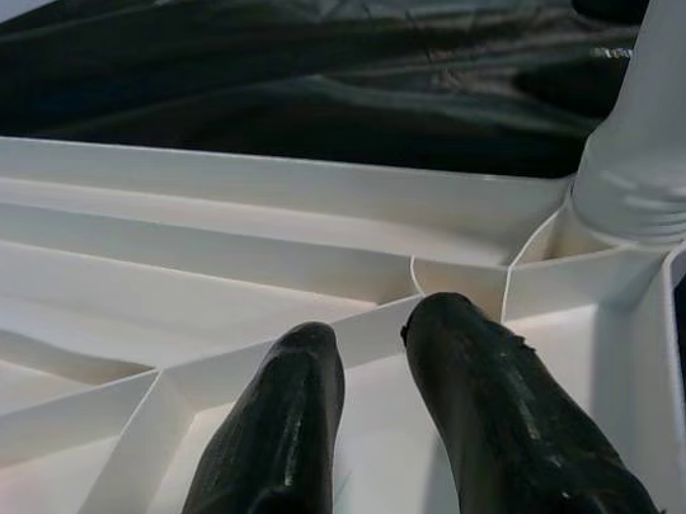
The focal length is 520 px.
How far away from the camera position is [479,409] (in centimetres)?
6.8

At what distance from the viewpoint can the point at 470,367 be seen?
0.073 meters

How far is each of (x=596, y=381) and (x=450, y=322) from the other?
98 mm

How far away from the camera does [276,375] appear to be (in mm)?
75

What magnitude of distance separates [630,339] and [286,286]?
12.6cm

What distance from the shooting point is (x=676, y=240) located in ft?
0.545

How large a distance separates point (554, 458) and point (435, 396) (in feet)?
0.081

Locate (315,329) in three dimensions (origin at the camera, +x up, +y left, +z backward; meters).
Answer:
(-0.013, 0.005, -0.093)

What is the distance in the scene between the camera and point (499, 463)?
0.201 feet

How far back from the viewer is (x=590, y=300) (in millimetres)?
174

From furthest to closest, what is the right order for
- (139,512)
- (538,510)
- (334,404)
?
(139,512)
(334,404)
(538,510)

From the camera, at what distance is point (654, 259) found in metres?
0.168

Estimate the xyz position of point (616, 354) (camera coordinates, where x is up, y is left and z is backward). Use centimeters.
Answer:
(-3.0, -8.5, -16.1)

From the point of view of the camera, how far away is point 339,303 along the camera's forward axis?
202 millimetres

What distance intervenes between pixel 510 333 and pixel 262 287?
15.0 cm

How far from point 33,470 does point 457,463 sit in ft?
0.528

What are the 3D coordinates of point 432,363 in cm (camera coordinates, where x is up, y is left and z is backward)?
(-1.7, -1.5, -8.4)

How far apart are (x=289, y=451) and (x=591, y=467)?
0.035 m

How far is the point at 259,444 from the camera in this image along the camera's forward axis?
0.063 m

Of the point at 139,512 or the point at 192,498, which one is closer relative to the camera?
the point at 192,498

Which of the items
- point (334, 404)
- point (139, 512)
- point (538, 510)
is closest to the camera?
point (538, 510)

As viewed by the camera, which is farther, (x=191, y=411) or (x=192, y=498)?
(x=191, y=411)
